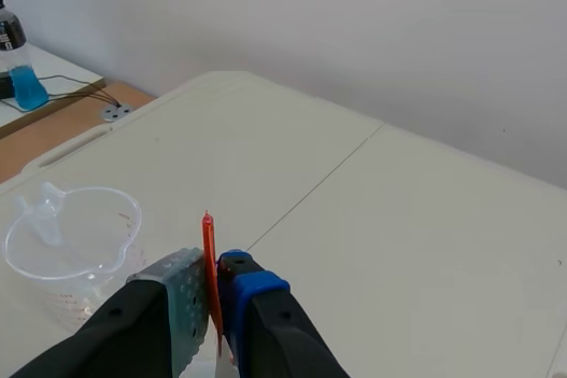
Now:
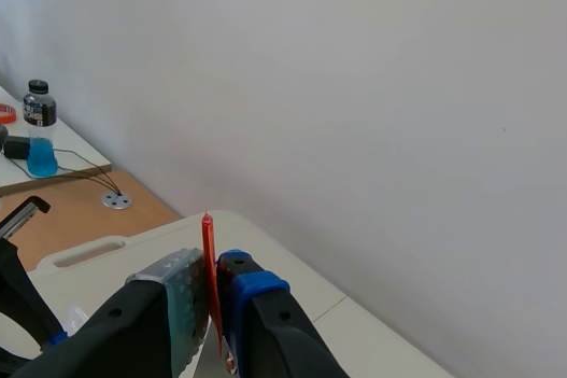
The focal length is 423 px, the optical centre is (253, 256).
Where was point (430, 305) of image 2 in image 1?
[493, 114]
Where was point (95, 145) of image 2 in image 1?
[82, 64]
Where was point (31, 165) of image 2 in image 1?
[20, 99]
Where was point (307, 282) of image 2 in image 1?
[332, 120]
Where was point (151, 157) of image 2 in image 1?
[138, 54]
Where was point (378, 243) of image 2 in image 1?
[412, 57]
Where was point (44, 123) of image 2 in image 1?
[13, 44]
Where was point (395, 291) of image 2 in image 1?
[445, 111]
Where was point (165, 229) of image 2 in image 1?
[154, 104]
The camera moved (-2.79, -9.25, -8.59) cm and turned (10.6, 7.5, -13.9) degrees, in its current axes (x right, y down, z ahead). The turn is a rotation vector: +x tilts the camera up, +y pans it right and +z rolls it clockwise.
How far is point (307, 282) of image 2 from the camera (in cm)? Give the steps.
Match in image 1: (332, 120)
Lens distortion: small
Without the rotation = (332, 120) rotated by (-10.6, -7.5, 13.9) degrees = (294, 218)
Parallax in y = 218 - 282 = -64 px
Pixels from centre = 218 - 256 = -38 px
Depth = (focal length × move down - pixels from centre × move ahead) / parallax = (423 × (-9.25) - (-38) × (-8.59)) / (-64) = (-3912.75 - 326.42) / (-64) = -4239.17 / (-64) = 66.2 cm
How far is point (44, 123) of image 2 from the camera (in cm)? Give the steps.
Match in image 1: (13, 44)
Lens distortion: small
Without the rotation = (13, 44) rotated by (-10.6, -7.5, 13.9) degrees = (9, 66)
Parallax in y = 66 - 123 = -57 px
Pixels from centre = 66 - 256 = -190 px
Depth = (focal length × move down - pixels from centre × move ahead) / parallax = (423 × (-9.25) - (-190) × (-8.59)) / (-57) = (-3912.75 - 1632.1) / (-57) = -5544.85 / (-57) = 97.3 cm
